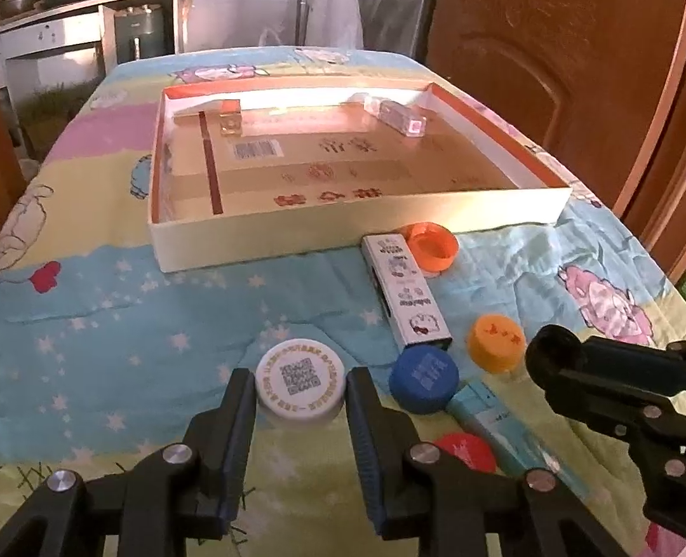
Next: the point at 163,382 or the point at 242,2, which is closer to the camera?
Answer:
Looking at the point at 163,382 and the point at 242,2, what sits nearer the lens is the point at 163,382.
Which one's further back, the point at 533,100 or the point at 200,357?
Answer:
Comparing the point at 200,357 and the point at 533,100, the more distant object is the point at 533,100.
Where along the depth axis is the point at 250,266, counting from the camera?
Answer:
The point at 250,266 has a depth from the camera of 8.1 in.
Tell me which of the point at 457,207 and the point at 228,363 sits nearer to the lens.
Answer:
In this photo, of the point at 457,207 and the point at 228,363, the one closer to the camera is the point at 228,363.
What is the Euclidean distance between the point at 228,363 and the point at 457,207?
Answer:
A straight line from the point at 228,363 to the point at 457,207 would be 6.4 in long.
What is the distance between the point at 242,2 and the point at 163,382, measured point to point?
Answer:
Going straight from the point at 242,2 to the point at 163,382 covers 84.4 in.
